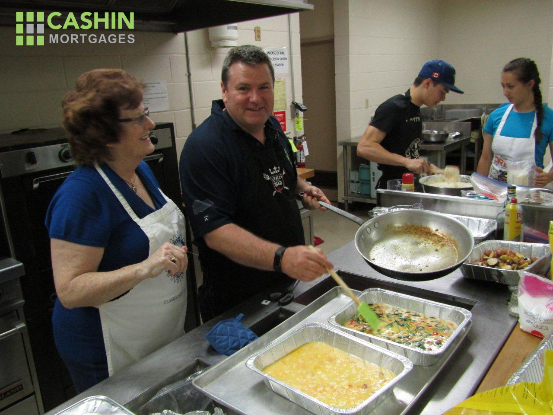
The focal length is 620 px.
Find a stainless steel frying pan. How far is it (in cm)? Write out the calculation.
Pixel: (412, 243)
Edge pixels: (319, 202), (471, 250)
Span in pixels = √((471 - 319)² + (250 - 202)²) = 159 px
True span ≈ 44.8 cm
Distance = focal length · true span / span in pixels = 620 · 44.8 / 159 = 174.7 cm
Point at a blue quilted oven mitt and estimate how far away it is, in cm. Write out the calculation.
Pixel: (230, 336)
Edge pixels: (208, 341), (252, 331)
Span in pixels = √((252 - 208)² + (341 - 331)²) = 45 px
True span ≈ 11.1 cm
Distance = focal length · true span / span in pixels = 620 · 11.1 / 45 = 152.9 cm
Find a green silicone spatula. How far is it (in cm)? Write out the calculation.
Pixel: (360, 304)
Edge pixels: (309, 245), (377, 328)
Span in pixels = √((377 - 309)² + (328 - 245)²) = 107 px
True span ≈ 26.7 cm
Distance = focal length · true span / span in pixels = 620 · 26.7 / 107 = 154.7 cm
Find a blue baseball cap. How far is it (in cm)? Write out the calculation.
Pixel: (440, 73)
Edge pixels: (424, 64), (464, 92)
Span in pixels = √((464 - 424)² + (92 - 64)²) = 49 px
True span ≈ 21.0 cm
Distance = focal length · true span / span in pixels = 620 · 21.0 / 49 = 265.7 cm
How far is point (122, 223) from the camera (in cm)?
159.6
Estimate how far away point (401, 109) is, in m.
2.72
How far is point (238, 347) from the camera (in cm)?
149.4
